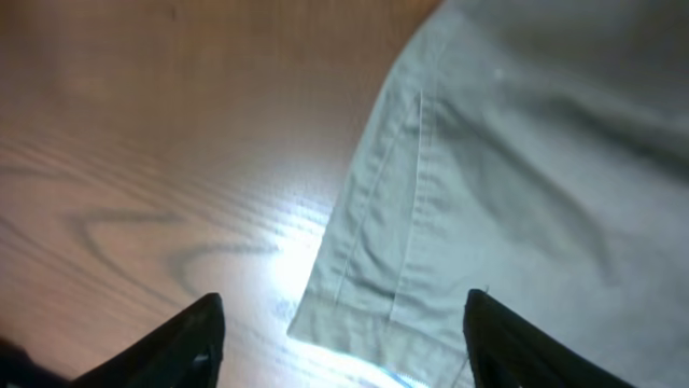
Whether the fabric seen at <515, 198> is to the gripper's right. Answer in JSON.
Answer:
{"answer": true}
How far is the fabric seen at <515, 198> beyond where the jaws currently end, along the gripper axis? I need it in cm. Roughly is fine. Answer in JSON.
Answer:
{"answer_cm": 12}
